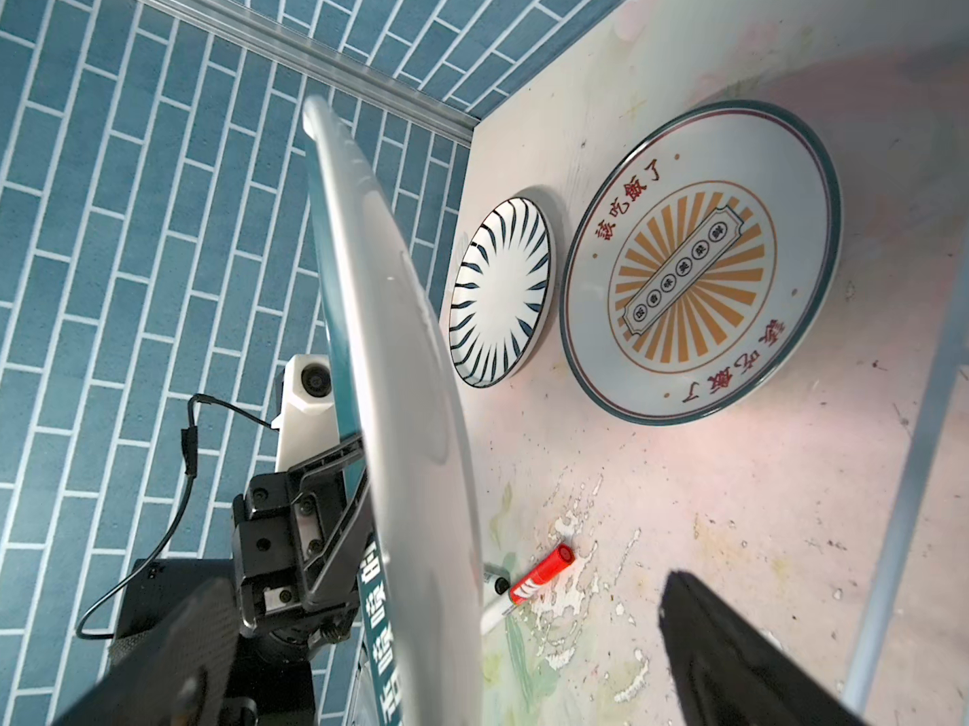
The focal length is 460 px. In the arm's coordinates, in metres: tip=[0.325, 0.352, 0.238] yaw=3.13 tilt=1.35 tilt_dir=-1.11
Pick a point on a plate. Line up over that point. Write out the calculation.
Plate: pixel (709, 235)
Going straight down, the gripper lands at: (446, 601)
Gap right in the image: about -0.015 m, ignoring height (the point only appears right of the landing spot because of the viewpoint)
Gap up in the image: about 0.207 m
Image right, in the arm's axes = (cos(yaw), sin(yaw)) = (cos(3.13), sin(3.13)) = (-1.000, 0.012)
Image up, in the arm's axes = (-sin(yaw), cos(yaw)) = (-0.012, -1.000)
Move = gap right * image right + gap up * image up = -0.015 * (-1.000, 0.012) + 0.207 * (-0.012, -1.000) = (0.013, -0.207) m
New position = tip + move = (0.325, 0.352) + (0.013, -0.207) = (0.338, 0.145) m
Distance to move = sqrt(0.013^2 + (-0.207)^2) = 0.207 m
Lined up to begin with (within 0.02 m)? 0.207 >= 0.02, so no
